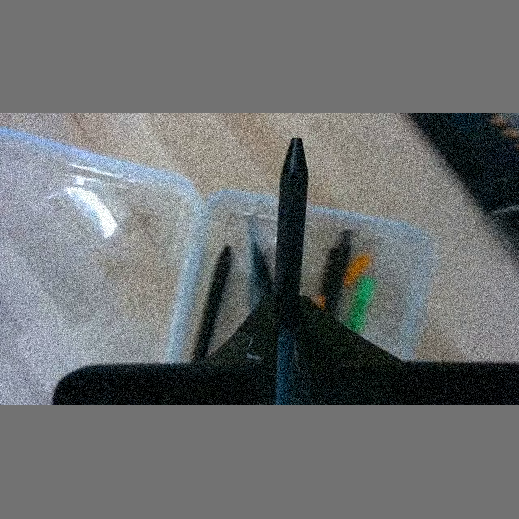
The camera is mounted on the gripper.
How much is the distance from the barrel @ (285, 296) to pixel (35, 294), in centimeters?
20.5 cm
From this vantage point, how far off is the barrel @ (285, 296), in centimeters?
9.7 cm
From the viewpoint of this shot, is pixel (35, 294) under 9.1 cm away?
no
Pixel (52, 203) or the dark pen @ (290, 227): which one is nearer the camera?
the dark pen @ (290, 227)
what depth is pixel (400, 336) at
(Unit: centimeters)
17.8 cm
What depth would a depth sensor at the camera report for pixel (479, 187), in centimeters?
16.9 cm
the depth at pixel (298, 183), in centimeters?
9.1 cm
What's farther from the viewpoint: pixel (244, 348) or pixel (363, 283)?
pixel (363, 283)
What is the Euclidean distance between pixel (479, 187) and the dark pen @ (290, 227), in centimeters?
15.7 cm
